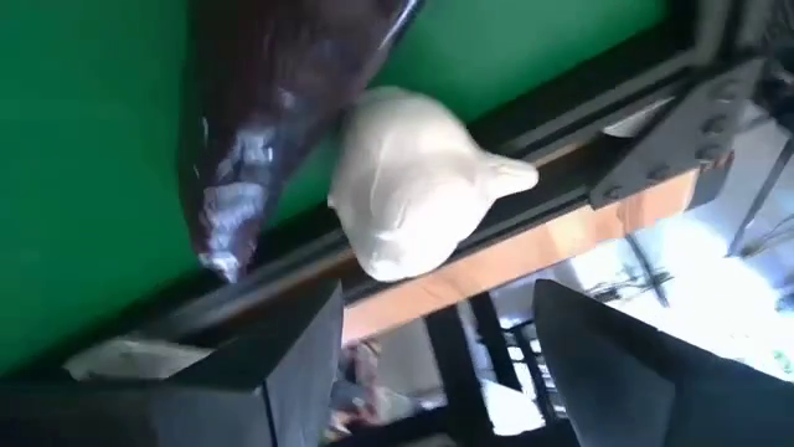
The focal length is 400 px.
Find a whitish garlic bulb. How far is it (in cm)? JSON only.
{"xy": [416, 186], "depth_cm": 11.2}
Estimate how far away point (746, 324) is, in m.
2.79
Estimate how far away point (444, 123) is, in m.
0.11
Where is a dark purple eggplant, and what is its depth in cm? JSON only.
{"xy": [268, 112], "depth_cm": 9.6}
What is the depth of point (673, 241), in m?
2.82
